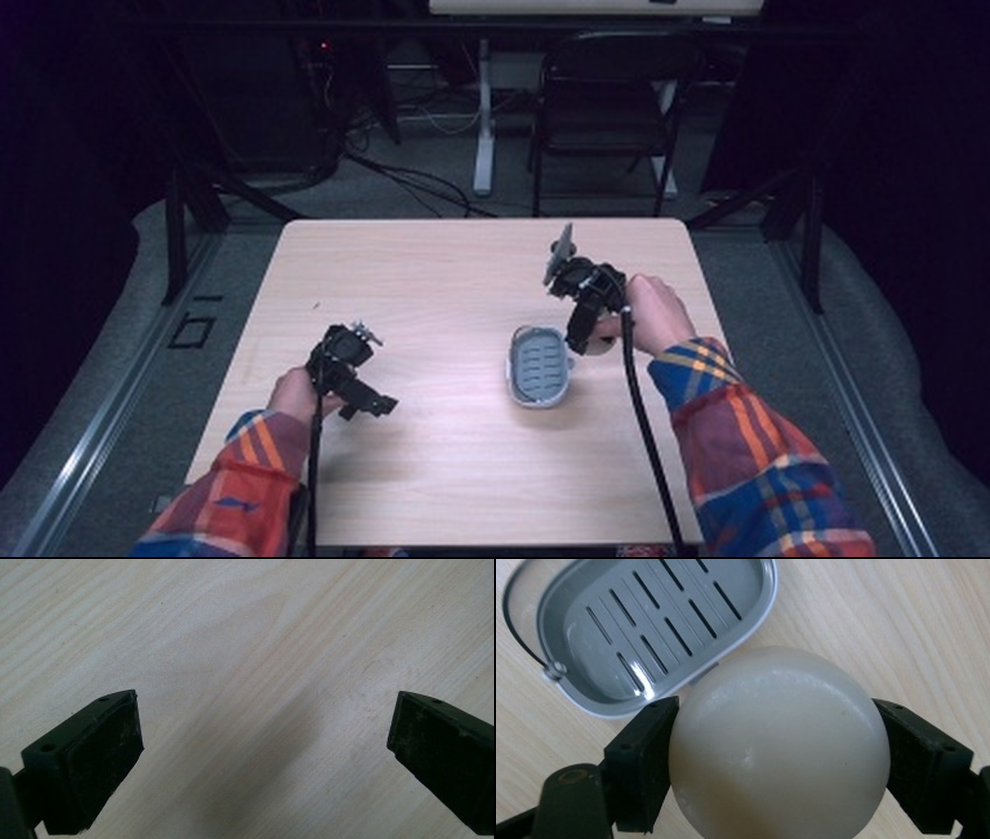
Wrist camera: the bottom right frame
If I'm looking through this camera, how far away is the grey soap dish at (577, 692)? [inches] A rough figure will do.
Answer:
6 inches
Out of the spot at (793, 608) and the spot at (842, 802), which one is the farther away?
Answer:
The spot at (793, 608)
Which lies at a shorter distance from the camera: the spot at (678, 651) or the spot at (758, 677)?
Answer:
The spot at (758, 677)
I need to know which of the spot at (588, 719) and the spot at (784, 780) is farther from the camera.
Answer:
The spot at (588, 719)
